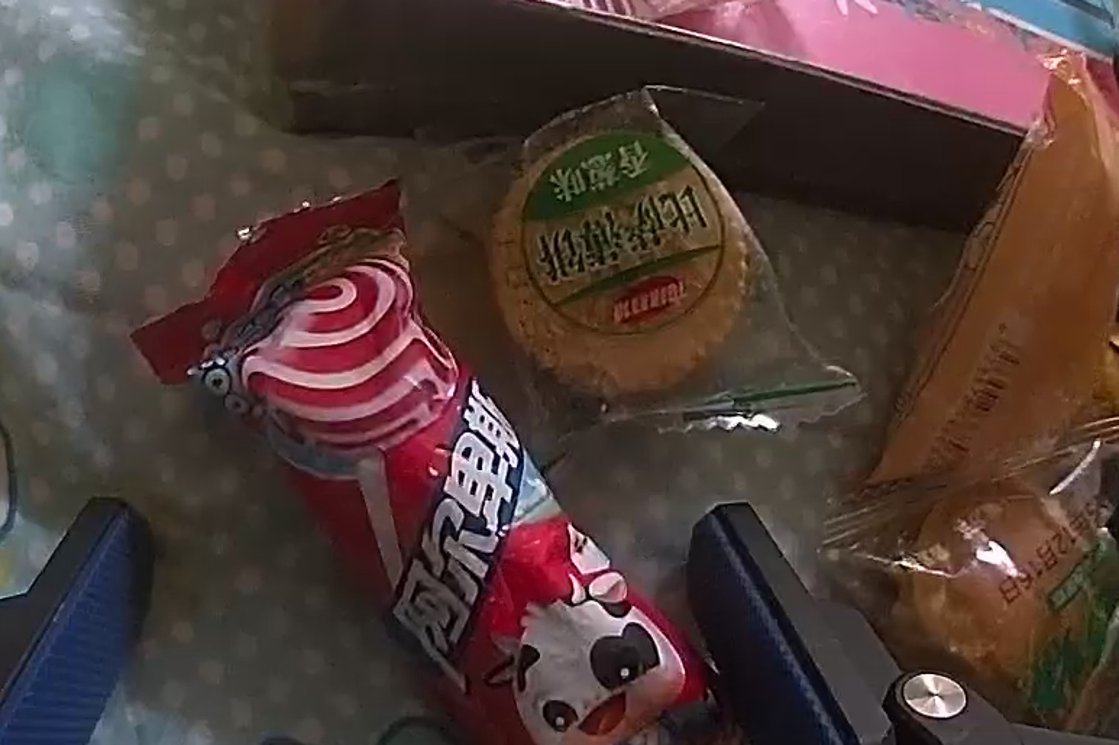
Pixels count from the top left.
1. If the picture were flipped upside down, would the red lollipop packet at pixel (490, 531) be below the round green-labelled biscuit?
no
2. A curtain is raised over the photo from its bottom edge. Which of the red lollipop packet at pixel (490, 531) or the round green-labelled biscuit gets covered first?
the red lollipop packet
